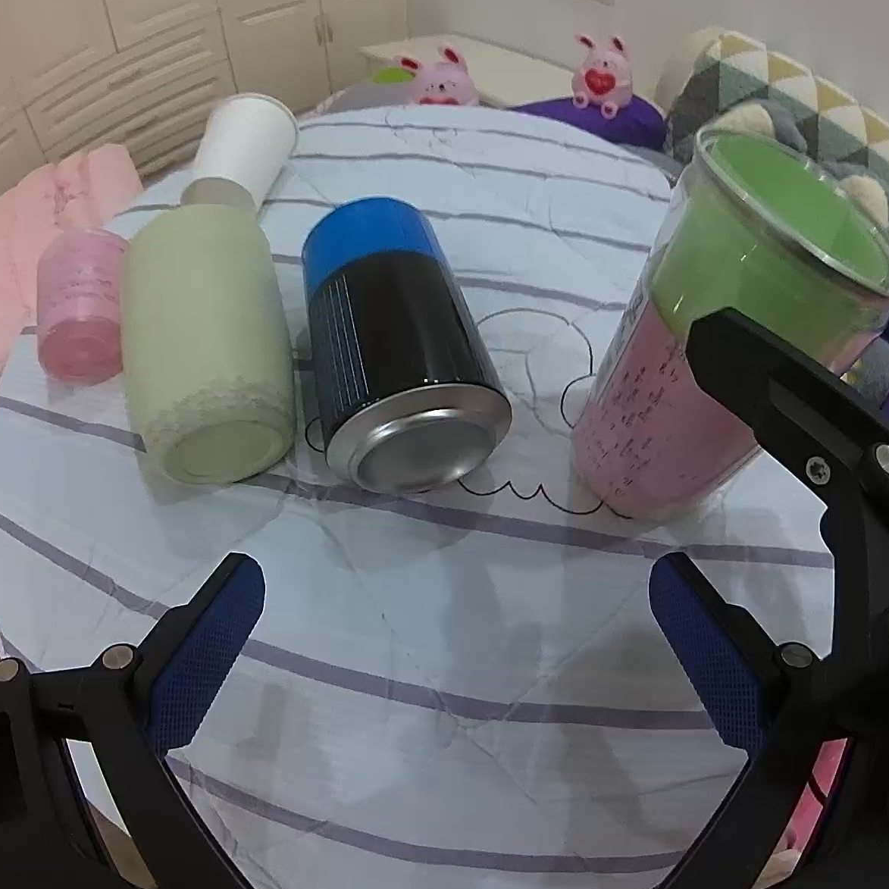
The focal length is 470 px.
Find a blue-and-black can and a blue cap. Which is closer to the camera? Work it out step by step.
Blue-and-black can: at (415, 408), depth ≈ 13.6 cm
Blue cap: at (364, 226), depth ≈ 17.3 cm
Depths: 13.6 < 17.3
Closer: blue-and-black can
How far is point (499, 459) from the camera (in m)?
0.187
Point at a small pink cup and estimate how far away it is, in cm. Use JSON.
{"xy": [78, 267], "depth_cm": 18.0}
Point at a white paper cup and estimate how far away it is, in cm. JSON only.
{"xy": [246, 145], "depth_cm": 23.8}
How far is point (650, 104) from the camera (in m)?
0.725
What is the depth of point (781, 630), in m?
0.144
